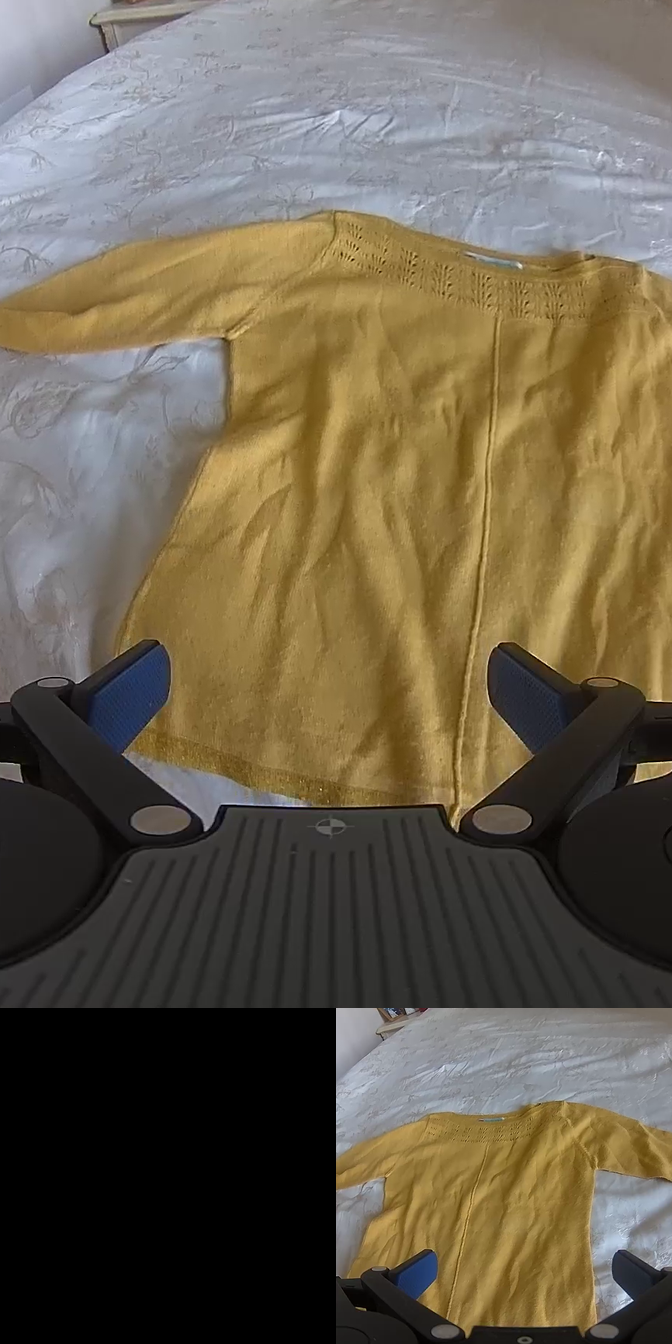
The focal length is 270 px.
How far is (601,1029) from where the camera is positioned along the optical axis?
2.478 feet

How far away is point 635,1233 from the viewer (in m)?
0.334

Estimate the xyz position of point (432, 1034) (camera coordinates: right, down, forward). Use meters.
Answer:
(-0.304, -0.586, 0.980)

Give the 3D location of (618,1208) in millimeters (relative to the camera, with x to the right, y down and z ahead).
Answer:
(166, 46, 363)

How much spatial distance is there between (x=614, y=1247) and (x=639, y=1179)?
0.413 feet

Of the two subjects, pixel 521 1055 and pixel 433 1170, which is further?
pixel 521 1055

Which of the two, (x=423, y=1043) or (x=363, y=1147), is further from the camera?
(x=423, y=1043)

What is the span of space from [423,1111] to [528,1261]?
1.485 feet

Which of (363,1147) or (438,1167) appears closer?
(438,1167)

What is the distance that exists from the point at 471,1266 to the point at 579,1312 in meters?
0.157

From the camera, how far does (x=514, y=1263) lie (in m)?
0.347

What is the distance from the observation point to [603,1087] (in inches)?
21.44

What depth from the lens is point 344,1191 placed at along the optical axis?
51.9 cm

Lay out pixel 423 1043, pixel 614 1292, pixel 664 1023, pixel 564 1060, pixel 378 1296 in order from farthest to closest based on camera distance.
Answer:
pixel 423 1043, pixel 664 1023, pixel 564 1060, pixel 614 1292, pixel 378 1296

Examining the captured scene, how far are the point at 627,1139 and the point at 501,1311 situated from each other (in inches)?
13.76

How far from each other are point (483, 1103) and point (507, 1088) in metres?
0.068

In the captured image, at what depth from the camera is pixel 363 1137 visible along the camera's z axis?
63.4 cm

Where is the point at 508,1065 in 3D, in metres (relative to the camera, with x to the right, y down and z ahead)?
(0.008, -0.299, 0.682)

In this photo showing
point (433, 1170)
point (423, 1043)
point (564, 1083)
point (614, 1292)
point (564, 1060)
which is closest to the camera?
point (614, 1292)

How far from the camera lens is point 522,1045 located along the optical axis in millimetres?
748

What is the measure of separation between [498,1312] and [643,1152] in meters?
0.339

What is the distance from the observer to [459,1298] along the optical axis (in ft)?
1.063

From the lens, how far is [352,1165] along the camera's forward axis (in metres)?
0.560
